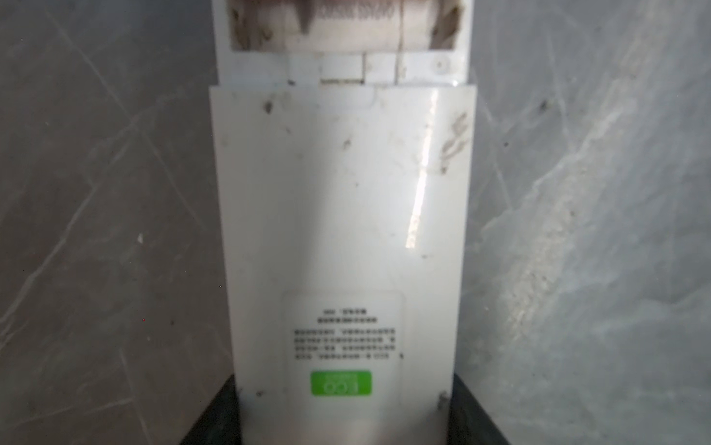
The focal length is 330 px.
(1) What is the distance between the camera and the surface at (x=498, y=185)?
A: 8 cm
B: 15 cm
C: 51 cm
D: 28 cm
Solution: A
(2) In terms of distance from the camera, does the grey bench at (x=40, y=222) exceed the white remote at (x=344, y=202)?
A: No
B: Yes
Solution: B
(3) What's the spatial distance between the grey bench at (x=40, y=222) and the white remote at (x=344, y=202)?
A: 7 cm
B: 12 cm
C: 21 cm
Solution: B
